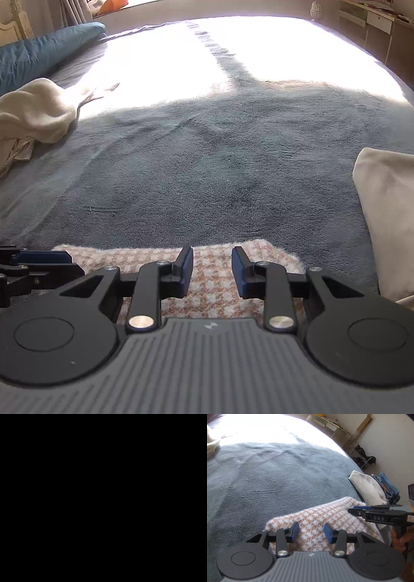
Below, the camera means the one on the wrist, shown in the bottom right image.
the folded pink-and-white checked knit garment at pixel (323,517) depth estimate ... 17.4cm
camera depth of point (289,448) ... 37.6cm
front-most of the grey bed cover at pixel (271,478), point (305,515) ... point (305,515)
